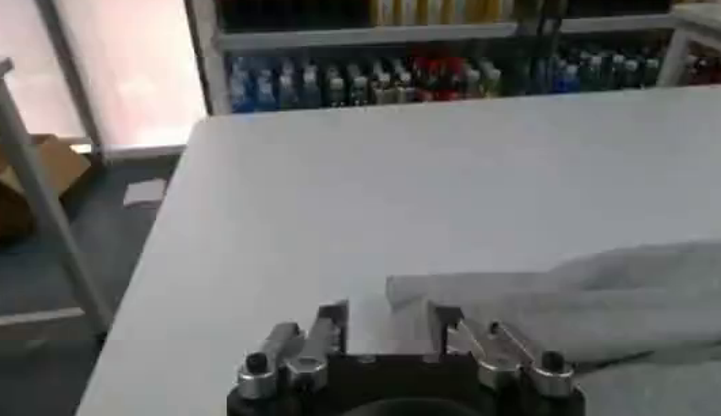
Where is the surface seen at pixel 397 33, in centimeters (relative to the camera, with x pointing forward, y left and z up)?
(128.9, -10.6, 50.4)

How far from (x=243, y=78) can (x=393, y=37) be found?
1.590 feet

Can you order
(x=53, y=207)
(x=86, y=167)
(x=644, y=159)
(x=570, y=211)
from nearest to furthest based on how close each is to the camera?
(x=570, y=211) → (x=644, y=159) → (x=53, y=207) → (x=86, y=167)

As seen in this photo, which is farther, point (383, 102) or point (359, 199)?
point (383, 102)

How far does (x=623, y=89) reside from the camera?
4.964 feet

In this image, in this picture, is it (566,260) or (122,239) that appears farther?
(122,239)

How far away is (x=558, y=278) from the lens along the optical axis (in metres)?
0.329

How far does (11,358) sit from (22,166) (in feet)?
1.920

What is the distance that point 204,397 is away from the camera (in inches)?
10.55

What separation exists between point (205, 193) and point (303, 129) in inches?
6.72

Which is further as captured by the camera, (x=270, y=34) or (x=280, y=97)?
(x=280, y=97)

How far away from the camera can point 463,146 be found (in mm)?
535

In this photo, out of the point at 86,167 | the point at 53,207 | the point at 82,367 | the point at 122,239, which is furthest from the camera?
the point at 86,167

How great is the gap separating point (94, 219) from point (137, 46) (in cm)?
69.8

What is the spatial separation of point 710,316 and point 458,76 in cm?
120.1

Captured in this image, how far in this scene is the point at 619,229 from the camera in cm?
39.8

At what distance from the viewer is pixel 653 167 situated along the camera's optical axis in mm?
485

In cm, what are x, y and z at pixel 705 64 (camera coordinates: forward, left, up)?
(152.6, -119.4, 49.6)

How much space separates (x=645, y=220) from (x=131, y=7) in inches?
73.65

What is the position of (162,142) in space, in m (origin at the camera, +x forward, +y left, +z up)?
(2.014, 0.892, 0.296)

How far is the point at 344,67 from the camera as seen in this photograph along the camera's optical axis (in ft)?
4.822

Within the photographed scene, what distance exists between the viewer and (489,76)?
142.4 centimetres

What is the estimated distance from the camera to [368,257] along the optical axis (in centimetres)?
37.2
